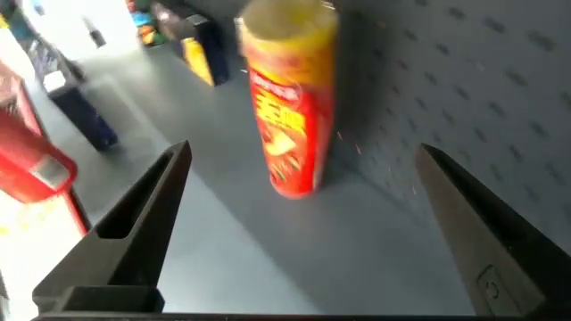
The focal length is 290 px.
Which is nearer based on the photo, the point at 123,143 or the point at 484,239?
the point at 484,239

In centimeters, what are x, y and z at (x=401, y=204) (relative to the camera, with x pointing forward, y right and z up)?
(34.0, 13.8, -5.3)

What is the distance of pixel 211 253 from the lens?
32.7cm

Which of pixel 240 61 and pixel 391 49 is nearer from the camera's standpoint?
pixel 391 49

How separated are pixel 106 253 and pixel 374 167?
306 mm

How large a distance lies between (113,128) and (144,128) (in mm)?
51

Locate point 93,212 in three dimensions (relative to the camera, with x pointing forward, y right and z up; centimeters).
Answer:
(37.2, -23.7, -6.8)

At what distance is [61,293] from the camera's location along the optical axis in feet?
0.205

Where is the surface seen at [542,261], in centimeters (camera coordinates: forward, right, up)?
(7.0, 6.2, -2.4)

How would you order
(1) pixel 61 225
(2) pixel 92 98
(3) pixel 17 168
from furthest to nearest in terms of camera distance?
(2) pixel 92 98 → (1) pixel 61 225 → (3) pixel 17 168

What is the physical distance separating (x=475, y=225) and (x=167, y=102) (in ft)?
1.594

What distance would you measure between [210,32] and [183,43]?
0.078m

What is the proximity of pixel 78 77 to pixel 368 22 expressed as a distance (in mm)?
540

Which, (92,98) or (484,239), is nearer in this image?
(484,239)

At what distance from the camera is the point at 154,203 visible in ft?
0.288

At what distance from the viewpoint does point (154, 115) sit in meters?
0.471

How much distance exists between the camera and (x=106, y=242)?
0.074 m

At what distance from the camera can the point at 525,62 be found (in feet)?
0.562

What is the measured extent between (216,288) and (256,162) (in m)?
0.162

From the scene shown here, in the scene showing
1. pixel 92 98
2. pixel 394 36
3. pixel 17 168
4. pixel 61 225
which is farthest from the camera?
pixel 92 98

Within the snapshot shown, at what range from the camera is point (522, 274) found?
0.067 meters

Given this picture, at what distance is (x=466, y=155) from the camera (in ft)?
0.788

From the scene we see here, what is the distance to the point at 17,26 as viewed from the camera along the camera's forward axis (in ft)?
1.444
